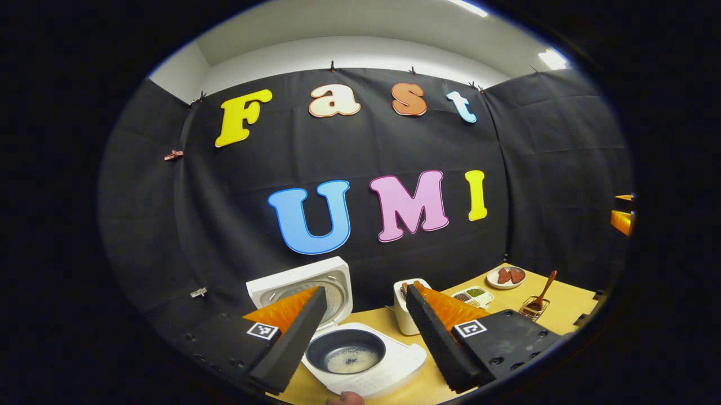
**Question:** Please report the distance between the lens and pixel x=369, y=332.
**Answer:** 0.357 metres.

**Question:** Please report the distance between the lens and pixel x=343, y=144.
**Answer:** 0.722 metres.

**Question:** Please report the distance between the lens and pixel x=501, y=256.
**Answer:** 0.894 metres.

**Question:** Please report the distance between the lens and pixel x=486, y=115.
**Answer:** 0.899 metres.

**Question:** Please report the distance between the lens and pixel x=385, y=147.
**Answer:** 0.746 metres.

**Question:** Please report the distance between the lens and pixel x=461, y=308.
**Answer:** 0.087 metres.

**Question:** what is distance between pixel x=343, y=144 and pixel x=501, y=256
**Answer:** 1.239 metres.

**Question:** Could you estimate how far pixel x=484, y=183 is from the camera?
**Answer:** 0.853 metres.

